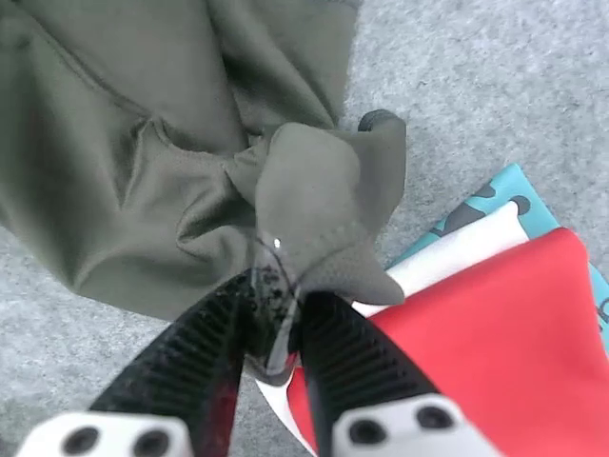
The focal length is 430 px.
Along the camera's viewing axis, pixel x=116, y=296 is 19.8 cm out.
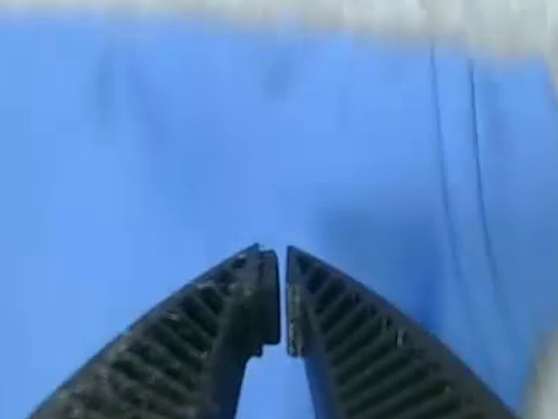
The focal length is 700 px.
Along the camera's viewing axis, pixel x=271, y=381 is 17.1 cm out.
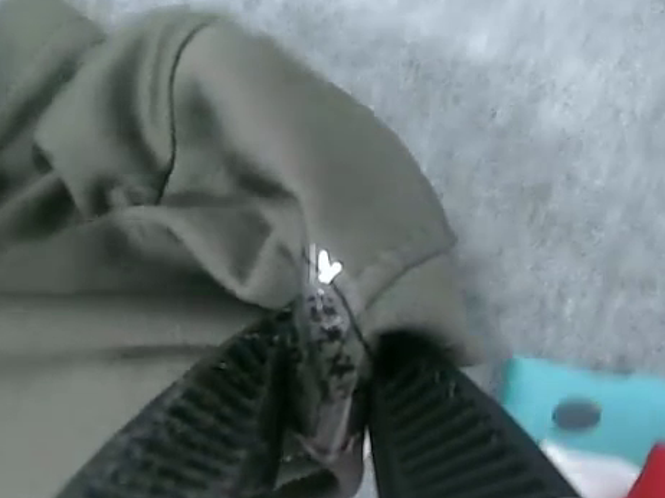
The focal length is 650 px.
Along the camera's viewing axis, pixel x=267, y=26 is 14.9 cm out.
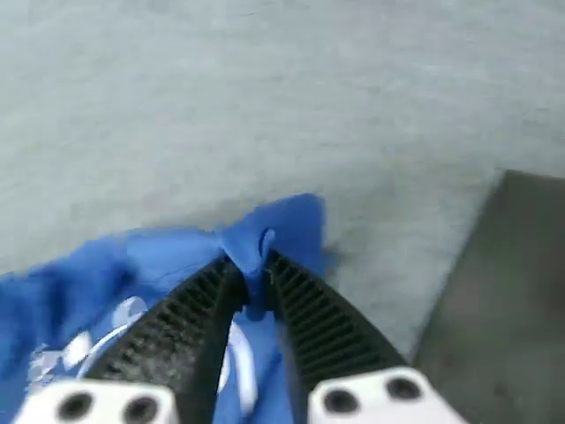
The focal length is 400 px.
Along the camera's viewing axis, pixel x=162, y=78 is 31.0 cm out.
